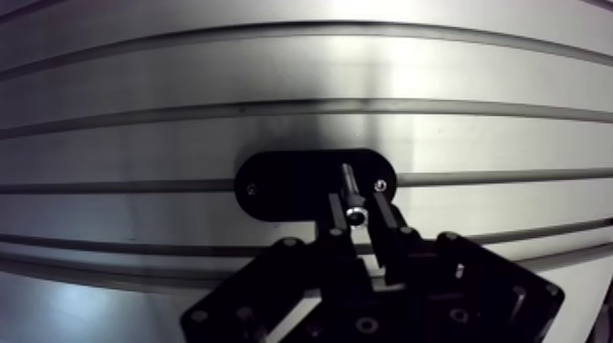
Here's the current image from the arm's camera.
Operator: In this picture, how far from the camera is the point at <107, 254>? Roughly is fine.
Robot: ~25 cm
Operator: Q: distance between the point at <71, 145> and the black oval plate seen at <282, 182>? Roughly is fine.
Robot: ~16 cm
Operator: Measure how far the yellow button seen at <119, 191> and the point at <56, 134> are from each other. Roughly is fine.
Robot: yellow button not visible
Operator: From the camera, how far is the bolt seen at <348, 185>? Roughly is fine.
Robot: ~19 cm
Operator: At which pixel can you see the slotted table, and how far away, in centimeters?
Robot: <383, 72>, 21 cm
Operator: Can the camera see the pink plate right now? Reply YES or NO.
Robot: NO
